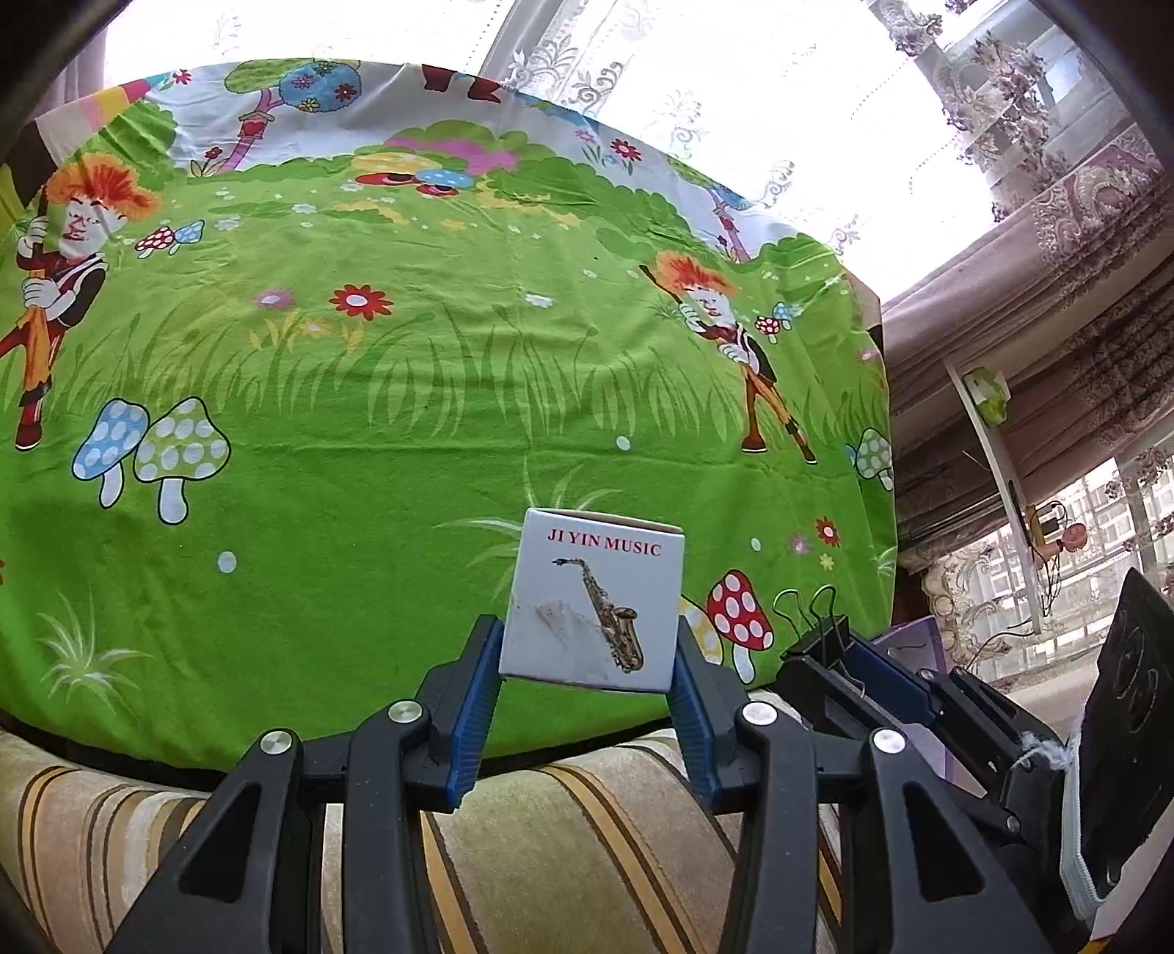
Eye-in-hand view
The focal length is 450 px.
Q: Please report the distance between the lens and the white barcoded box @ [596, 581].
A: It's 0.103 metres away.
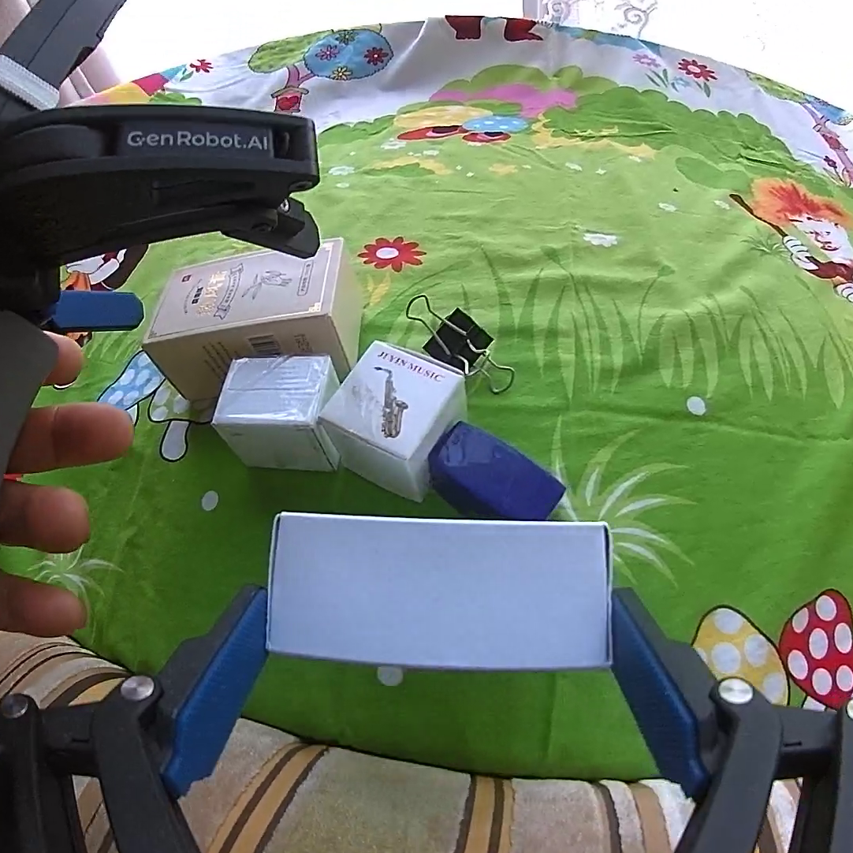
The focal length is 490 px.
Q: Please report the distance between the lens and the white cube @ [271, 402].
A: It's 0.178 metres away.
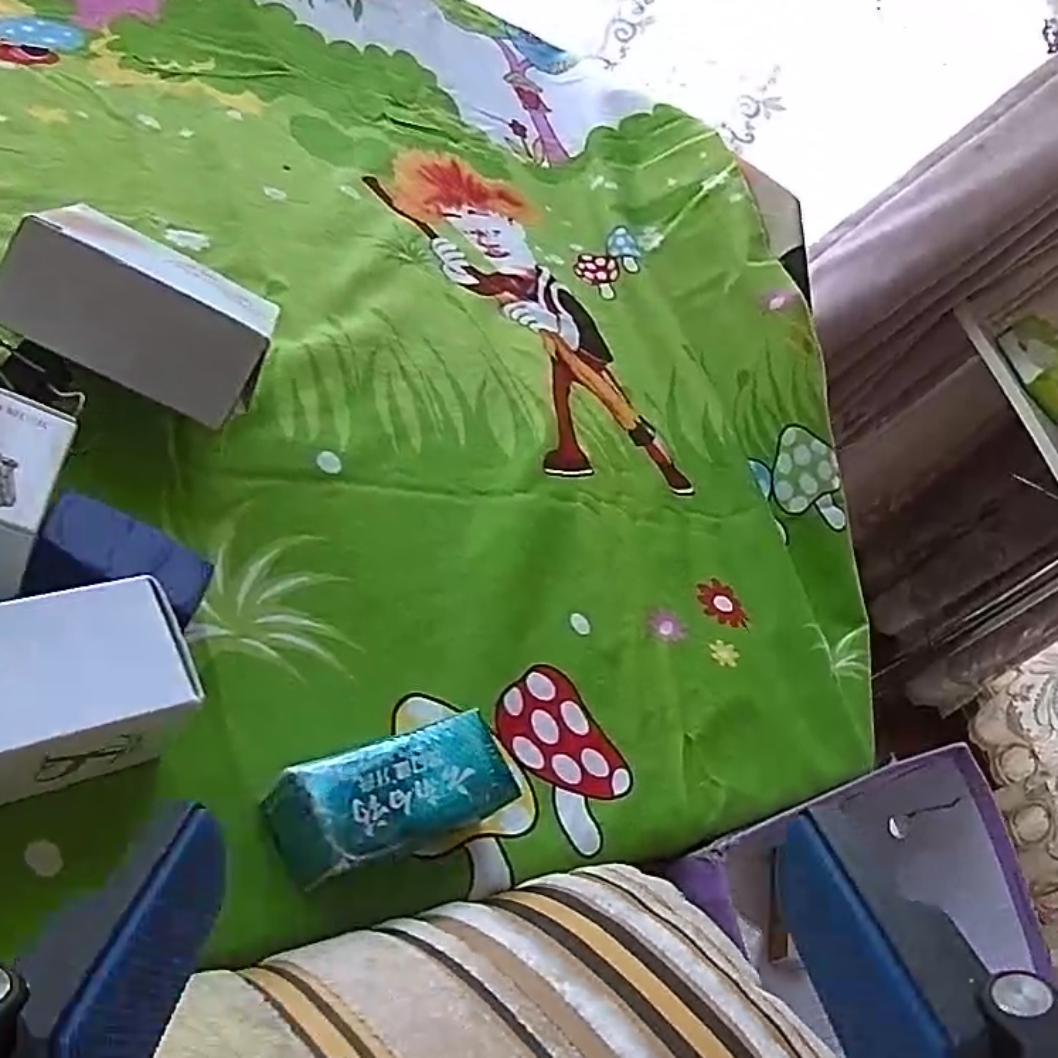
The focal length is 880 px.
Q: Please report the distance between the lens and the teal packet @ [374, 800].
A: It's 0.226 metres away.
